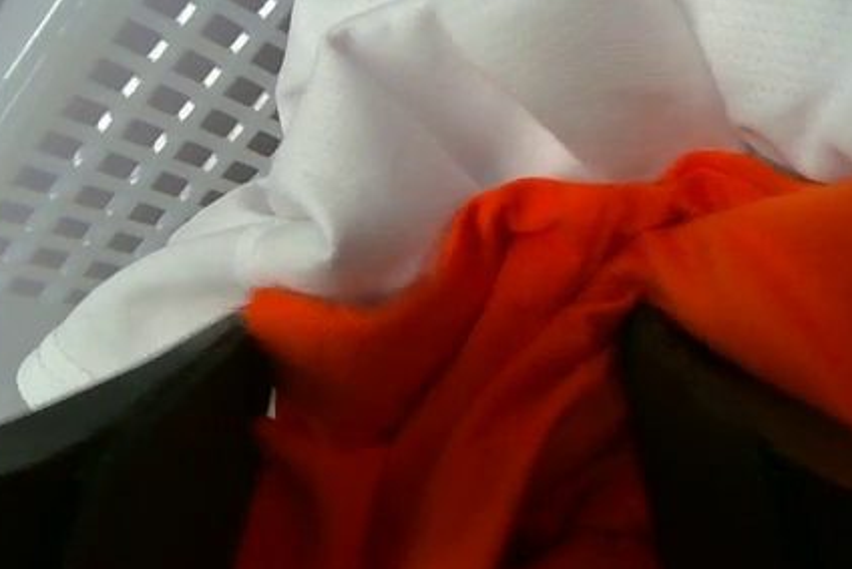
The orange cloth at (447,543) is located 4.3 cm from the end effector's fingertips.
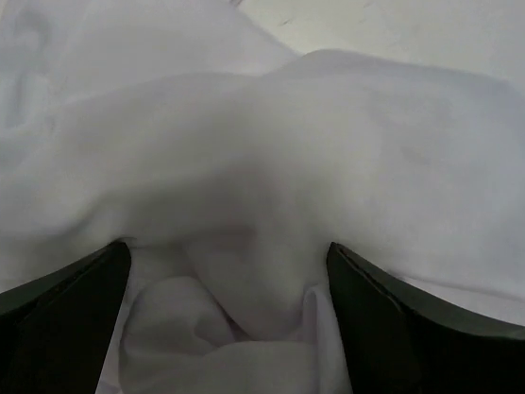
The cloth at (130,113) is located 6.6 cm from the end effector's fingertips.
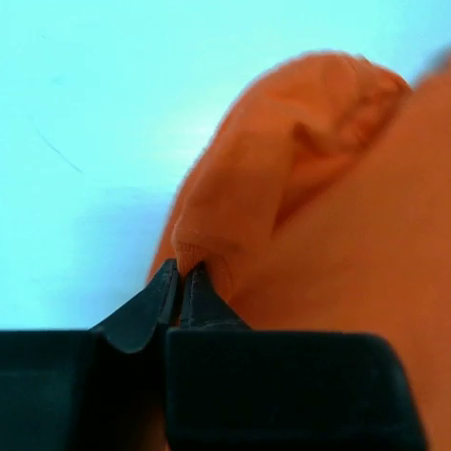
The orange cloth at (341,204) is located 7.1 cm from the end effector's fingertips.
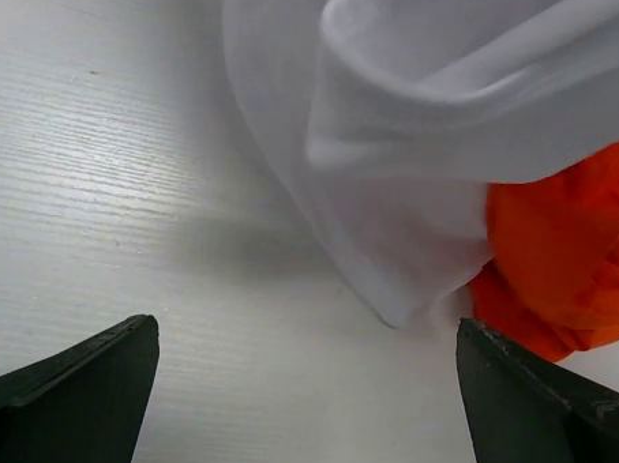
The orange cloth at (577,277) is located 20.4 cm from the end effector's fingertips.
